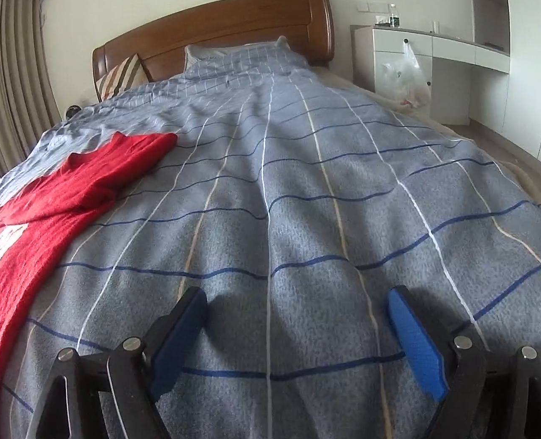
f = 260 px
Query: what is distance of the surface at (317, 22) to the camera
Result: 1301 millimeters.
Query: i need the depth for the plastic bag near (406, 74)
Result: 1154 millimeters.
Query: Camera-wise, the surface at (426, 290) or the surface at (291, 76), which is closer?
Result: The surface at (426, 290).
Query: What's the additional depth of the surface at (403, 101) compared with the surface at (210, 145)?
Result: 957 millimeters.
Query: Identify the one closer to the camera: the surface at (289, 245) or the surface at (406, 78).
Result: The surface at (289, 245).
Query: Distance from the surface at (291, 76) to the surface at (317, 22)?
Result: 1084 millimeters.
